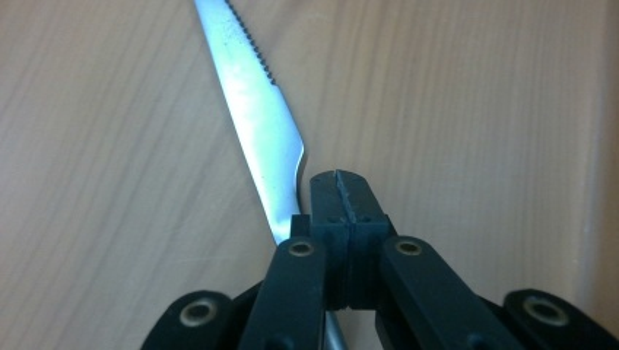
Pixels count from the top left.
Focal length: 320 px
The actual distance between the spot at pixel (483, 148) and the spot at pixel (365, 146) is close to 0.045 metres.
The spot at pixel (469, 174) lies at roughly 0.118 metres from the camera.
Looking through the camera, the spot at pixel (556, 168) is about 0.119 metres away.
